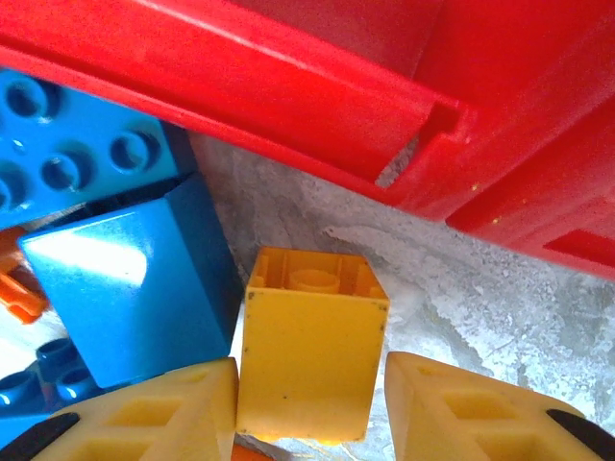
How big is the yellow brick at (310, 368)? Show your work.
True size ≈ 4.6 cm
Edges: (304, 437), (322, 253)
Apparent size = sqrt((322 - 304)^2 + (437 - 253)^2) = 185 px
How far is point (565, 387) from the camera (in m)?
0.126
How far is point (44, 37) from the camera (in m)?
0.063
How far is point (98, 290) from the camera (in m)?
0.078
